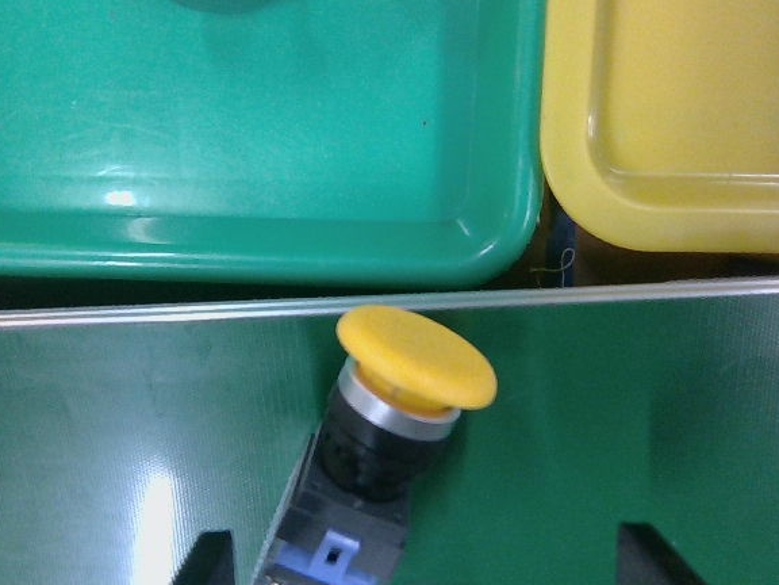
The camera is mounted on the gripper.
Tell me: the yellow button or the green tray at (x=315, y=137), which is nearer the camera?
Answer:
That would be the yellow button.
What does the yellow button measure lengthwise?
Answer:
Probably 0.040 metres.
what is distance of the yellow tray at (x=674, y=117) to the camera
Answer:
The depth is 0.217 metres.
If you stretched a string from the yellow button at (x=415, y=362) straight to the yellow tray at (x=674, y=117), how long would it be?
Answer:
Approximately 0.145 metres.
